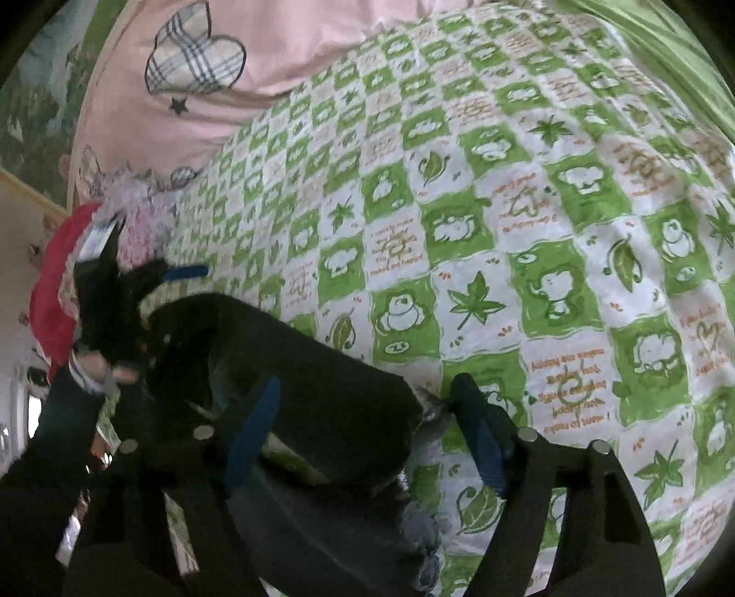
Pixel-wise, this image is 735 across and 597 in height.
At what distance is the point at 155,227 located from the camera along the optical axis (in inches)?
19.83

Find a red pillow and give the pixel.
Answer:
(50, 294)

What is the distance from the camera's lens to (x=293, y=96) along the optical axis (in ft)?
1.12

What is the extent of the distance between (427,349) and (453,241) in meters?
0.06

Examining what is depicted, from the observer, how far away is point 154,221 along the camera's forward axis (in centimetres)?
49.9

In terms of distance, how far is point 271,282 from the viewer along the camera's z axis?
243 millimetres

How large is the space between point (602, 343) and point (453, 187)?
4.73 inches

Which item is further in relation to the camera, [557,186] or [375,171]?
[375,171]

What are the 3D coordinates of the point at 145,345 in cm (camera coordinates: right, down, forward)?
(-19.7, 3.9, 19.6)

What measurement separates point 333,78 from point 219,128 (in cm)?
24.3

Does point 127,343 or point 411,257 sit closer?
point 411,257

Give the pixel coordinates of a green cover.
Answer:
(643, 41)

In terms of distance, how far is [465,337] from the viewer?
0.13 metres

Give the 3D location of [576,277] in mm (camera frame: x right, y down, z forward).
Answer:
(97, -11, 103)

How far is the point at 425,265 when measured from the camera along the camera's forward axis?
0.15 metres

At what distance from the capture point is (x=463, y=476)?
0.10 meters

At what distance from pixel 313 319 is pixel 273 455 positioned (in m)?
0.10

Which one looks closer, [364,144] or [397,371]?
[397,371]

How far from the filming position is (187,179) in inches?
19.49
